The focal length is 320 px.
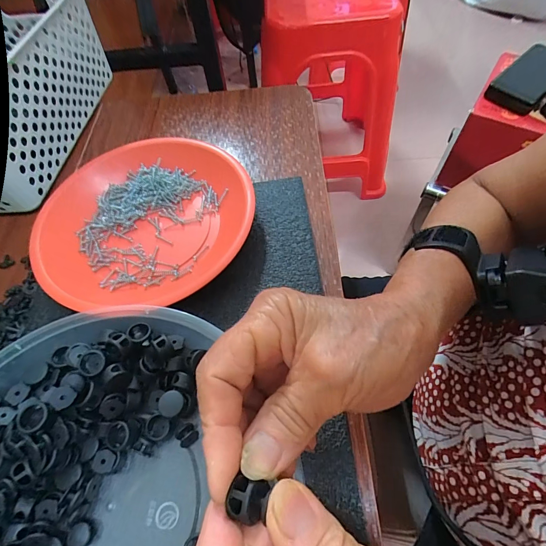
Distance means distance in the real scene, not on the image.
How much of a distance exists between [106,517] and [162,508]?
3.5cm

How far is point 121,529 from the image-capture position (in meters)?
0.195

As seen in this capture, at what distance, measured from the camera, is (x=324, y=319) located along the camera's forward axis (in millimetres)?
142

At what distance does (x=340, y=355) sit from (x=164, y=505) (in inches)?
6.30

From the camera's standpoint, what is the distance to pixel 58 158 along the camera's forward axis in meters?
0.364

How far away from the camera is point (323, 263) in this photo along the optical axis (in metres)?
0.292

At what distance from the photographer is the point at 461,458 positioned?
254mm

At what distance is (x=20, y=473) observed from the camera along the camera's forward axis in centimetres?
18.3

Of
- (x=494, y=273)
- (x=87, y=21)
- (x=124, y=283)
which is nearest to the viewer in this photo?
(x=494, y=273)

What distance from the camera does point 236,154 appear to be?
1.247ft

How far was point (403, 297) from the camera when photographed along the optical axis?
0.525 feet

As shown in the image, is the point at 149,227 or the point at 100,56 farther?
the point at 100,56

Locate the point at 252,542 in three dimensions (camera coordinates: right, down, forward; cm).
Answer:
(-0.8, 10.1, 12.2)

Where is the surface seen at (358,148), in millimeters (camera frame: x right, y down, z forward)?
(304, -442, 1144)

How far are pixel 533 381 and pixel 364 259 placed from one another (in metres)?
0.697

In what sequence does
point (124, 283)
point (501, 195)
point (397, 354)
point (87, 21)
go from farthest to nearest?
point (87, 21) > point (124, 283) > point (501, 195) > point (397, 354)

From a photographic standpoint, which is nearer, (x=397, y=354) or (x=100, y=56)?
(x=397, y=354)

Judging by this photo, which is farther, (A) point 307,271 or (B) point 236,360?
(A) point 307,271

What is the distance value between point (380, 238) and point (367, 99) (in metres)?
0.389

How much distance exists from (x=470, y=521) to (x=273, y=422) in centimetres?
22.0

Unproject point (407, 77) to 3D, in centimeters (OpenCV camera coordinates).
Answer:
(45.9, -67.0, 110.8)

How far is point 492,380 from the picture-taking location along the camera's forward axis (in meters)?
0.255

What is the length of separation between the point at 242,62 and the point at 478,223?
3.904 feet
